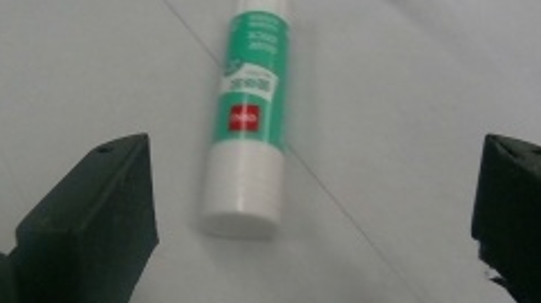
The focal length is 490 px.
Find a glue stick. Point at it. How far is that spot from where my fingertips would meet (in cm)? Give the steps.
Where the fingertips would meet: at (309, 167), depth: about 11.2 cm
Glue stick: at (245, 151), depth: about 15.5 cm
Ahead = object depth - fingertip depth = 15.5 - 11.2 = 4.3 cm
Right of the fingertips: about -1.7 cm
Down from the fingertips: about -0.2 cm
Straight-line distance = sqrt(ahead^2 + right^2 + down^2) = sqrt(4.3^2 + (-1.7)^2 + (-0.2)^2) = 4.6 cm
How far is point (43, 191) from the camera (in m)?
0.181
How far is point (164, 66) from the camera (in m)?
0.207
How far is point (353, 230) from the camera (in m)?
0.167
